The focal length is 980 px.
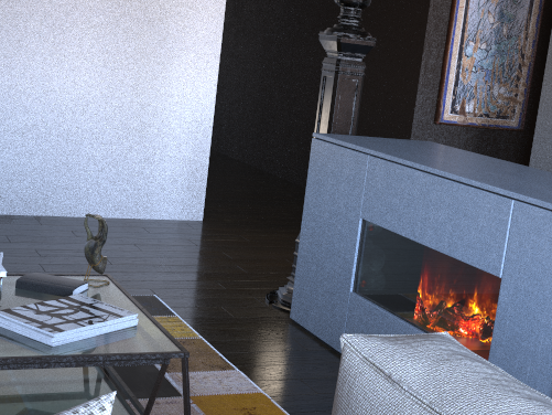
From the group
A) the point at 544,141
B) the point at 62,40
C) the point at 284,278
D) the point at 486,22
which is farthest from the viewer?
the point at 486,22

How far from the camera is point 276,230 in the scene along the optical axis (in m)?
6.36

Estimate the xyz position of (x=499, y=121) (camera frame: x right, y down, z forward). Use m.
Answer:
(1.64, -0.62, 7.16)

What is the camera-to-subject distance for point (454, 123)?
699 cm

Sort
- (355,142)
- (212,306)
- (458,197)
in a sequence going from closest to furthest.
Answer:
(458,197) < (355,142) < (212,306)

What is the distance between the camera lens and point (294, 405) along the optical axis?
131 inches

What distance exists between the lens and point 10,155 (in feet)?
18.9

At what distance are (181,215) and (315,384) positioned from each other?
2.92 meters

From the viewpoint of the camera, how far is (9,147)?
576 cm

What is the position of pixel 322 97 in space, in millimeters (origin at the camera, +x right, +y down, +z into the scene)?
(213, -505, 4506)

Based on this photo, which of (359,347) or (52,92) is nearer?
(359,347)

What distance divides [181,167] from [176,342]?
377 cm

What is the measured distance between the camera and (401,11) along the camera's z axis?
23.3 feet

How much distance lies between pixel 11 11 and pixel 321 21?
3236mm

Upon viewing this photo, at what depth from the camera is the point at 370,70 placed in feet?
24.4

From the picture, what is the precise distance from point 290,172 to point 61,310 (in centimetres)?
611

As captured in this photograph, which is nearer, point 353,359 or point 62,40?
point 353,359

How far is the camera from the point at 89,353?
7.83 feet

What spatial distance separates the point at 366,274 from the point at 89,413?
8.80 ft

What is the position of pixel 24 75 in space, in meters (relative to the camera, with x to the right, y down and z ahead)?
(-1.47, -0.77, 5.72)

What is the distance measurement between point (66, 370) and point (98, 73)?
334 centimetres

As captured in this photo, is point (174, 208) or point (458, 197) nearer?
point (458, 197)

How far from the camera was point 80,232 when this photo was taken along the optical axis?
18.4ft
